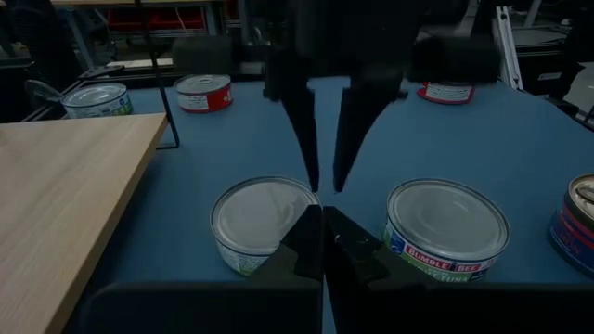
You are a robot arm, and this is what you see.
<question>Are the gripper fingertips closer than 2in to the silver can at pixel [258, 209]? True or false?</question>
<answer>false</answer>
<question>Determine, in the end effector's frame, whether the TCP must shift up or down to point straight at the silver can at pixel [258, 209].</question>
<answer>down</answer>
